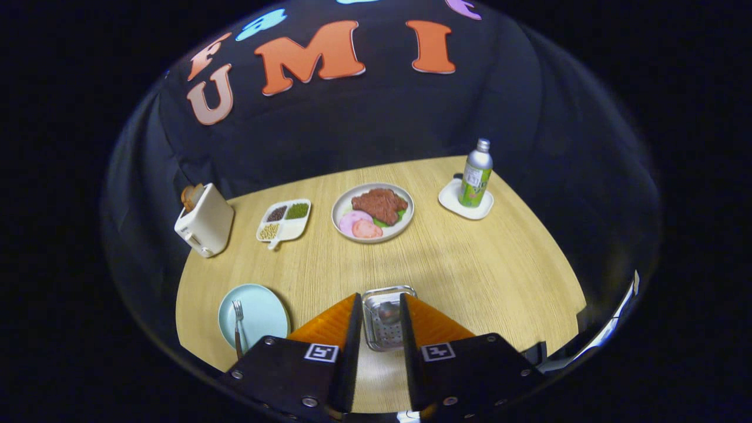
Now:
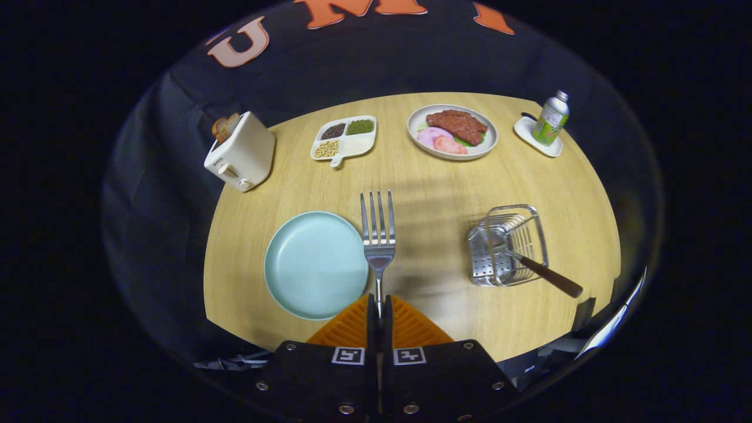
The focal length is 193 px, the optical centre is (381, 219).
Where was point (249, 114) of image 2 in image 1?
[211, 186]
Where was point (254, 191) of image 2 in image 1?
[214, 258]
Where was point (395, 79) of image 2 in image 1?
[336, 157]
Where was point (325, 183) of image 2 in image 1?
[265, 261]
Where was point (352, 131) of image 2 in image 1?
[290, 216]
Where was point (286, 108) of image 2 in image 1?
[247, 180]
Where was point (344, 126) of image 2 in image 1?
[285, 209]
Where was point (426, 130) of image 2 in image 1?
[349, 215]
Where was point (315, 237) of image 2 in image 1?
[254, 306]
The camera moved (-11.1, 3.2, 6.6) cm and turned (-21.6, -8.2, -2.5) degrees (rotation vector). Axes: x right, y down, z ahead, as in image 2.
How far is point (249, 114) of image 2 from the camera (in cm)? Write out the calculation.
In image 1: (211, 186)
Lens distortion: too large to triangulate
Depth by eye ≈ 36.7 cm
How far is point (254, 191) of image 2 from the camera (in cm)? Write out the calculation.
In image 1: (214, 258)
Lens distortion: too large to triangulate
Depth by eye ≈ 46.6 cm
